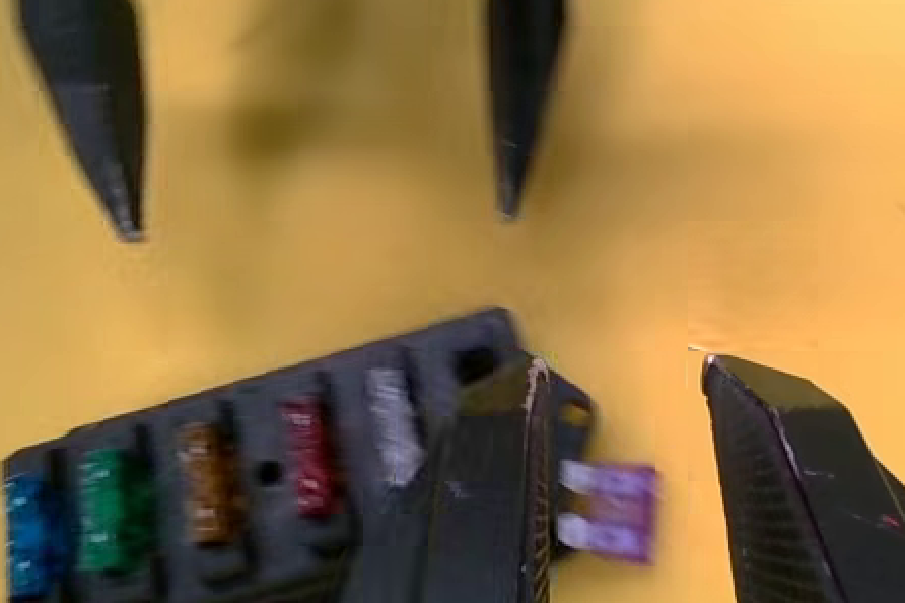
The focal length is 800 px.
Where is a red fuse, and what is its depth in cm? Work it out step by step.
Position in the image: (303, 415)
Opposite edges: (300, 398), (318, 516)
Apparent span = √((318 − 300)² + (516 − 398)²) = 119 px
True span ≈ 2.3 cm
Distance = focal length × true span ÷ apparent span = 800 × 2.3 ÷ 119 = 15.5 cm
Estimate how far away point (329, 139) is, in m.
0.186
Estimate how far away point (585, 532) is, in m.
0.144
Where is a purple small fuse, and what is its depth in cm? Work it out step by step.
Position in the image: (609, 500)
Opposite edges: (559, 509), (654, 515)
Apparent span = √((654 − 559)² + (515 − 509)²) = 95 px
True span ≈ 1.8 cm
Distance = focal length × true span ÷ apparent span = 800 × 1.8 ÷ 95 = 15.2 cm
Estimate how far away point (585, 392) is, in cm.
16.0
